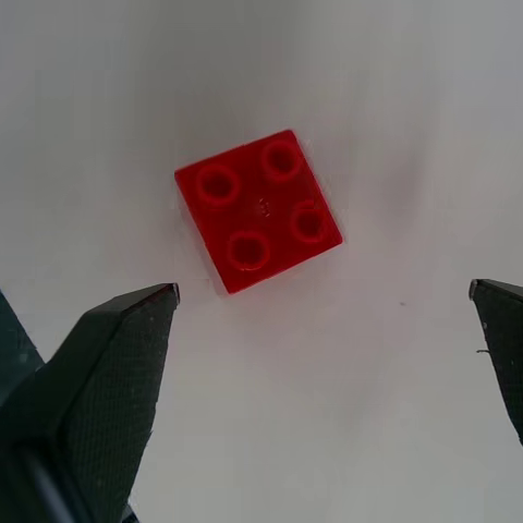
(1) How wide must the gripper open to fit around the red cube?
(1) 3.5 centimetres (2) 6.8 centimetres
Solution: 1
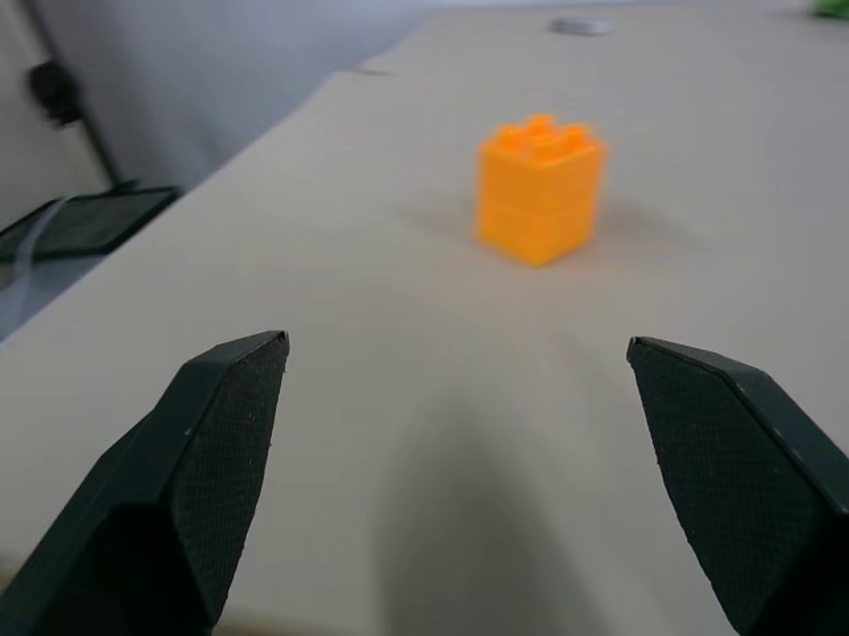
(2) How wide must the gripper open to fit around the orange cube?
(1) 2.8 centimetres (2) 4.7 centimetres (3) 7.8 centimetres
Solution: 2
